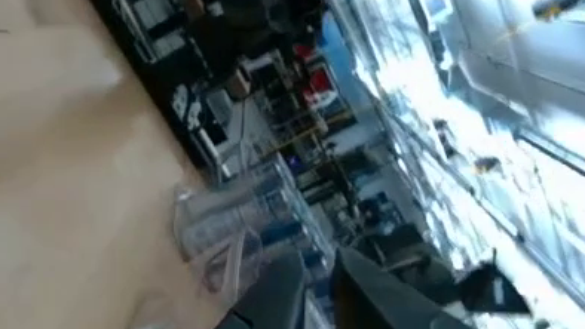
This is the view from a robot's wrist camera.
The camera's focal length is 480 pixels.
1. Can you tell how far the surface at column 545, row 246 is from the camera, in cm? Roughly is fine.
426
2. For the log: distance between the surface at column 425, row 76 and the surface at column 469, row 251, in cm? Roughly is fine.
166
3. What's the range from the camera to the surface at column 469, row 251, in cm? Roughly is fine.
456
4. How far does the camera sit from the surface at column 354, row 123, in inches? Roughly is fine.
179
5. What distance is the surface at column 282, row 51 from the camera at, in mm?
552
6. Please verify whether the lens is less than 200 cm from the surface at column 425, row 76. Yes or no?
no
